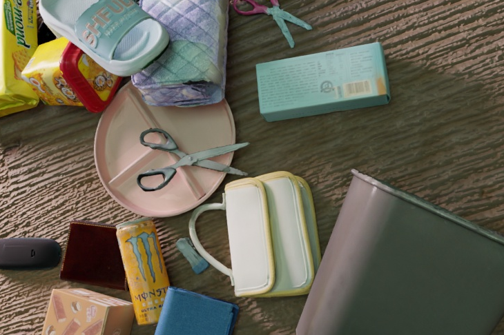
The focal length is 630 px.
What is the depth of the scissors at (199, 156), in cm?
91.9
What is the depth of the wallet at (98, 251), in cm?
96.7
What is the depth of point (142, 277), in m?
0.88
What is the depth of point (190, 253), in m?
0.90
